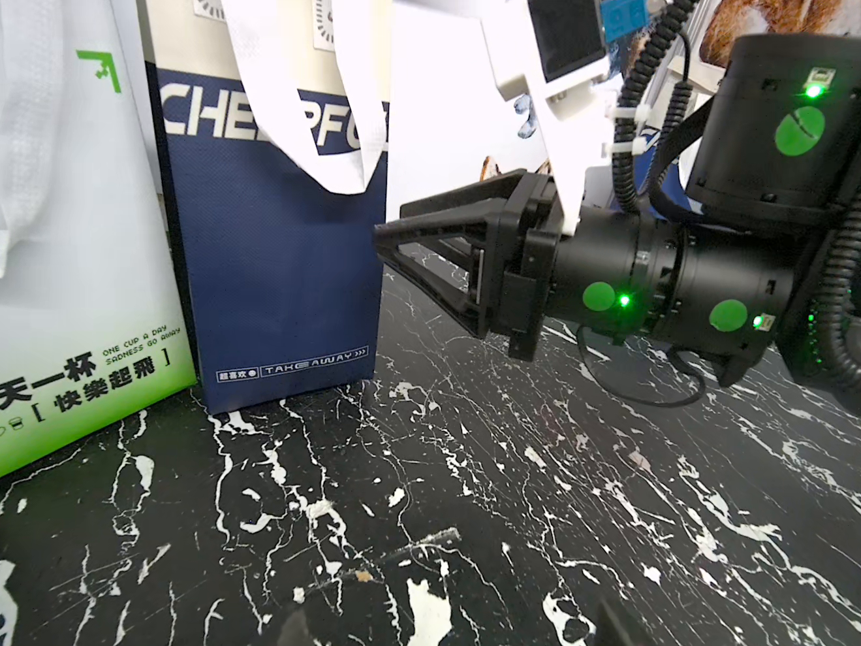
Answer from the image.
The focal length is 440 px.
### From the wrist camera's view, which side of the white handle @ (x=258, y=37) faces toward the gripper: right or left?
right

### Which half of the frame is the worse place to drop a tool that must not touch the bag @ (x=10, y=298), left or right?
left

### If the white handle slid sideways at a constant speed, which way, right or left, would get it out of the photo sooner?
left

